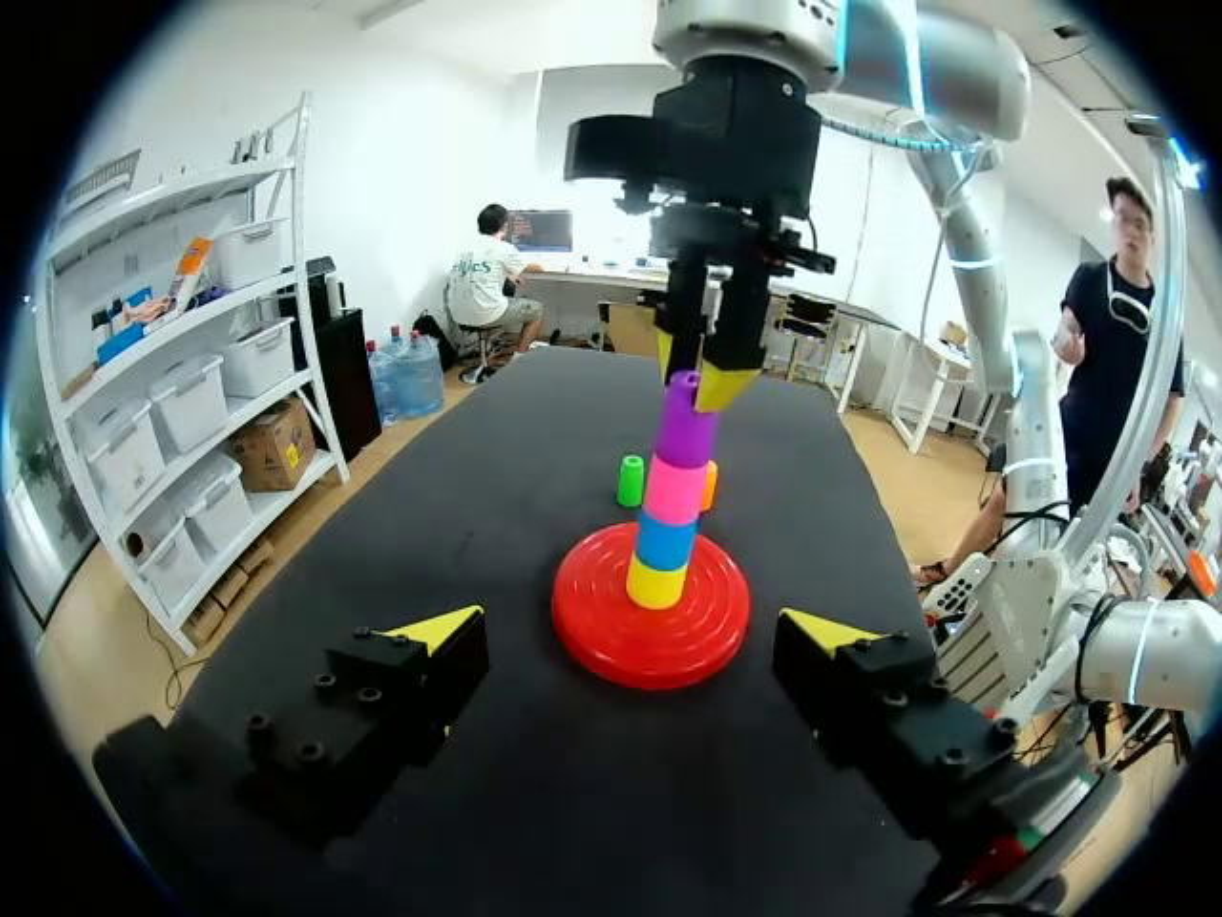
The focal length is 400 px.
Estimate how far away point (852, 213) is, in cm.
227.9
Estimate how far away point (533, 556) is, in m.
0.38
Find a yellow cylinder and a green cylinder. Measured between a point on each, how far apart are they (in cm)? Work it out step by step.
Yellow cylinder: at (655, 591), depth: about 30.0 cm
Green cylinder: at (631, 495), depth: about 44.5 cm
Offset across the image: about 6.7 cm
Depth offset = 44.5 - 30.0 = 14.5 cm
Straight-line distance = sqrt(offset across the image^2 + depth offset^2) = sqrt(6.7^2 + 14.5^2) = 16.0 cm
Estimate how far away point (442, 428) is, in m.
0.56
